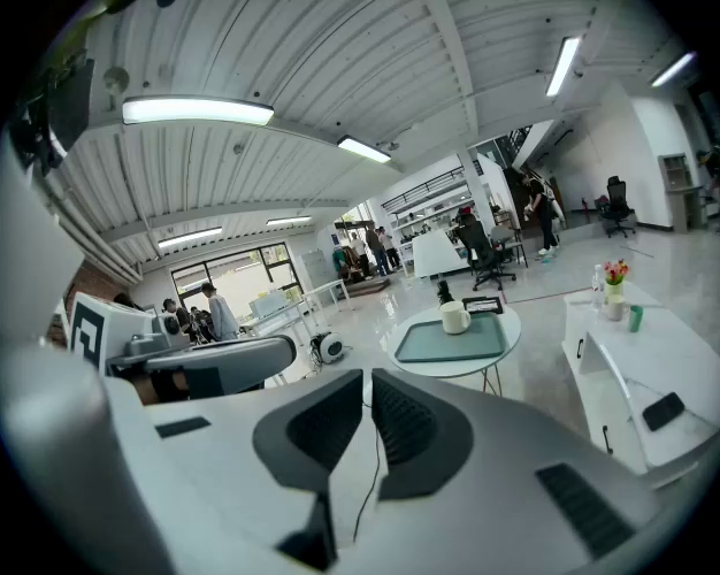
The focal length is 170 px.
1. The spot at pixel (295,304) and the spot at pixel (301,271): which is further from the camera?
The spot at pixel (301,271)
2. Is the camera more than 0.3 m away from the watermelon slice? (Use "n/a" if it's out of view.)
n/a
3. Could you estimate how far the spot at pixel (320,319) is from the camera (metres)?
3.96 m
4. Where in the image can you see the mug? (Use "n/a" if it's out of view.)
(454,319)
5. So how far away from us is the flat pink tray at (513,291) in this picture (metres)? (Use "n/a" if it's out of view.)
n/a
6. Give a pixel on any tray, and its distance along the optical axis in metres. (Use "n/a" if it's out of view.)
(446,344), 0.52 m
